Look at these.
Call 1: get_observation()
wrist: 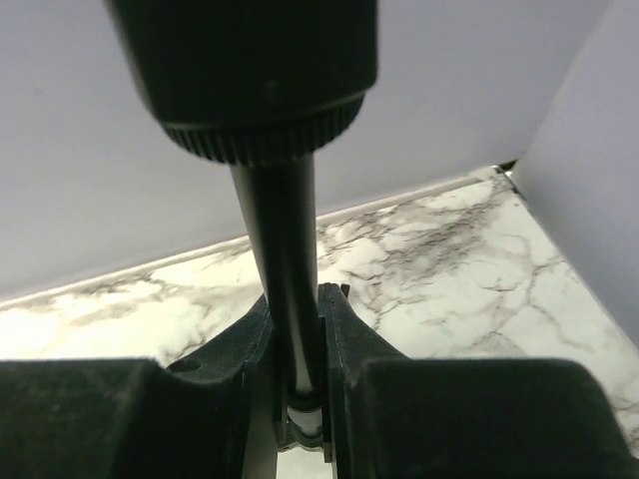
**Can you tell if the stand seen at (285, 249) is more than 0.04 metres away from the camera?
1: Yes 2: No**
1

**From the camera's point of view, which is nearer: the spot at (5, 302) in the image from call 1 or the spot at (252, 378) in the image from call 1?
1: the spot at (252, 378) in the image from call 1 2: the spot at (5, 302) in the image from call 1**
1

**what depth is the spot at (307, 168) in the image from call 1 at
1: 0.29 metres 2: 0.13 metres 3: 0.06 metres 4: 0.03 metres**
3

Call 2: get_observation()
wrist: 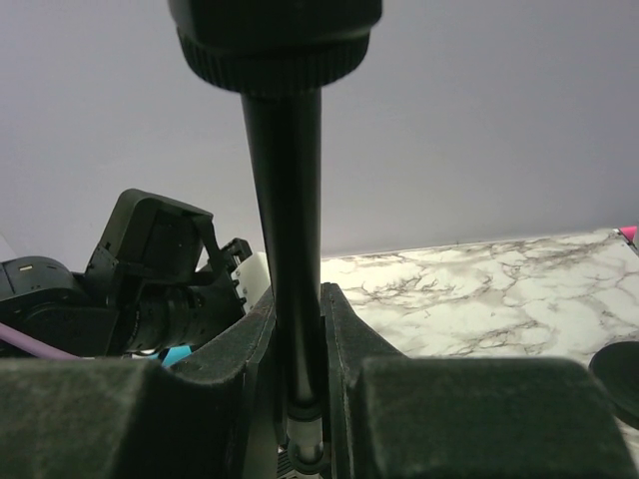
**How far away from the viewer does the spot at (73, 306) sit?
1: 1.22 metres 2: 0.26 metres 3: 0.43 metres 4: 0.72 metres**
2

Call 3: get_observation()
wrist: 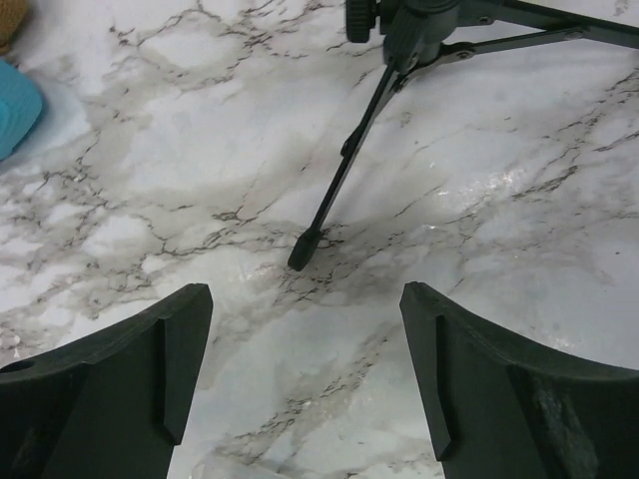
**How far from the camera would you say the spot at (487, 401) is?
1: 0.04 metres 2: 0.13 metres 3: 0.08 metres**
3

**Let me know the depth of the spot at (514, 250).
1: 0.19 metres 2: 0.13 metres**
1

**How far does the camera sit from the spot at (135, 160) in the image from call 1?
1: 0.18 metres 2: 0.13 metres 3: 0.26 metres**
3

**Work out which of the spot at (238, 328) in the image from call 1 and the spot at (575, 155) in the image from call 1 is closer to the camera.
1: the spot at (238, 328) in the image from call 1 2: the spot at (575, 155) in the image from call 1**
1

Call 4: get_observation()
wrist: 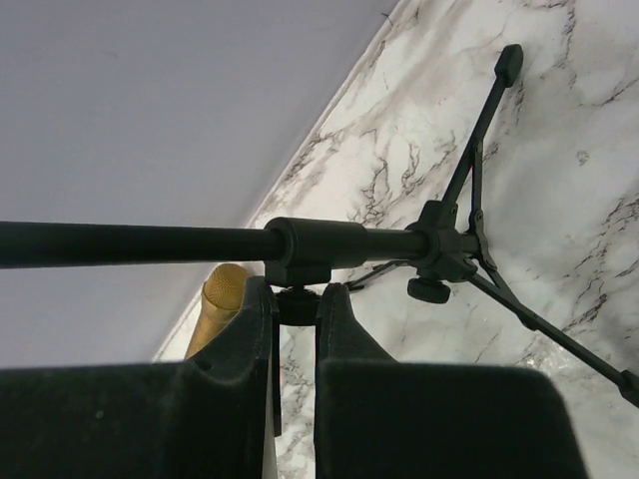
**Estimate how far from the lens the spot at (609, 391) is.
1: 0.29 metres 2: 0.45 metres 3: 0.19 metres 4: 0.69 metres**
3

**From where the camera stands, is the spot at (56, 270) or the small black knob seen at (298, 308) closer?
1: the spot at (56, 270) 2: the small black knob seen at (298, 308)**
2

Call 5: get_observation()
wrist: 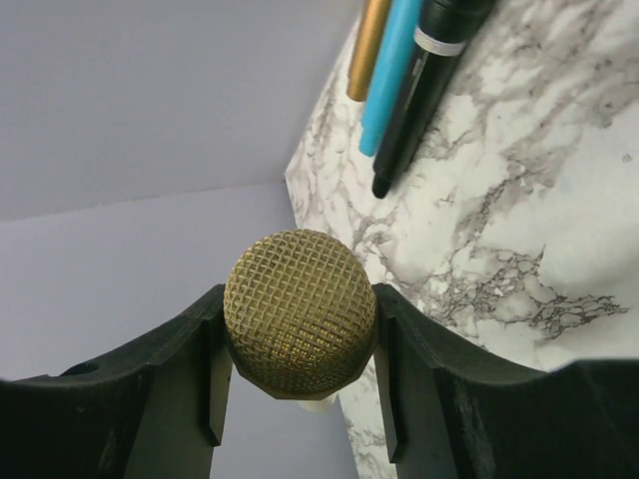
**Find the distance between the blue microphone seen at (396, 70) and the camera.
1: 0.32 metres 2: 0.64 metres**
1

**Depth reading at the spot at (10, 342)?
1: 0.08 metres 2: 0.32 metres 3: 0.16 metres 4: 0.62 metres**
4

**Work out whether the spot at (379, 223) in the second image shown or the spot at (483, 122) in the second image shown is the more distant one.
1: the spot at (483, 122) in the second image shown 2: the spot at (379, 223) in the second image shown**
2

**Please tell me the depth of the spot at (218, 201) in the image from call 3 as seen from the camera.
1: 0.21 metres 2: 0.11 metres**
1

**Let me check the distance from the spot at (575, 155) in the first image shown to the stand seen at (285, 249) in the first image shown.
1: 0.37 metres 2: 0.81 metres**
1

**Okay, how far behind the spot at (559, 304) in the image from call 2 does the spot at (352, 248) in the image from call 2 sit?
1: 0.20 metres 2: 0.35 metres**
1

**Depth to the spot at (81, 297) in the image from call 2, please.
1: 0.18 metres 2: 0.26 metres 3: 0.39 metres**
2

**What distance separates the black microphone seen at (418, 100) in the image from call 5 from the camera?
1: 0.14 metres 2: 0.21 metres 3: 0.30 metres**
3

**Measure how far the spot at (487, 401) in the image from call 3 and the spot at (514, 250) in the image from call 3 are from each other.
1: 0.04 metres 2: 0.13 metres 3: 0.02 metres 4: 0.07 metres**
2

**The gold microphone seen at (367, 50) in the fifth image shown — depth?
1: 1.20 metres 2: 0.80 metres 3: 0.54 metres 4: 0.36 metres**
4

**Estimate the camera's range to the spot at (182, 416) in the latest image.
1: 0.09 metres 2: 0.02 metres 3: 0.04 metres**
1

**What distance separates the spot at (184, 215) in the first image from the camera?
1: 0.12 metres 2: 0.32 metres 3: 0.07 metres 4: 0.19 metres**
2

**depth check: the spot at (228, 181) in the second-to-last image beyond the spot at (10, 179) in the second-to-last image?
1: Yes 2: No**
1

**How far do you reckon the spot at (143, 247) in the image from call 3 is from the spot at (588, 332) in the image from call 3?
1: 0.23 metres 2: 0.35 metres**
1

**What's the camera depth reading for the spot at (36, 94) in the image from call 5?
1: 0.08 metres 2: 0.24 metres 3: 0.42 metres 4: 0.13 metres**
3

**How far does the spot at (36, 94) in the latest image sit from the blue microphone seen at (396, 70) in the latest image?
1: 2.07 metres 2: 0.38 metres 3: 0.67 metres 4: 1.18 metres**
2

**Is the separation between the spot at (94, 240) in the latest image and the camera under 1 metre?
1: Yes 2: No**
1

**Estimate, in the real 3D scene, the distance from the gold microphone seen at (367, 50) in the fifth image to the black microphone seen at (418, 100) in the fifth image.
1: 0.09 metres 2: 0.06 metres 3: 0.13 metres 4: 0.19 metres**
1

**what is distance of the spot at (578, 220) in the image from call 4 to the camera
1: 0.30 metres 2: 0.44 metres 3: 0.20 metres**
3

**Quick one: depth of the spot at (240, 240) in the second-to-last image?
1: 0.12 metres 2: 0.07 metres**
1

